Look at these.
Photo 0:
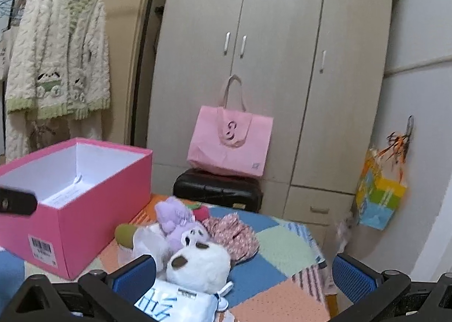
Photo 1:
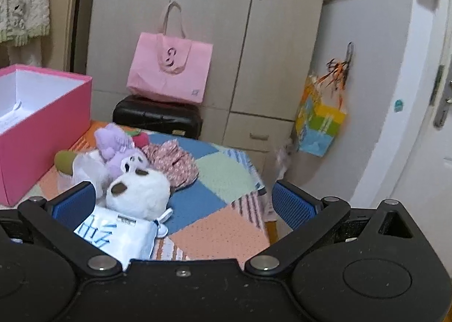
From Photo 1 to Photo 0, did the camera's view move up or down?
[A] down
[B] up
[B]

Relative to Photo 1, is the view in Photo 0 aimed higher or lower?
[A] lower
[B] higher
[B]

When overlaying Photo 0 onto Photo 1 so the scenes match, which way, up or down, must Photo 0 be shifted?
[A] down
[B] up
[B]

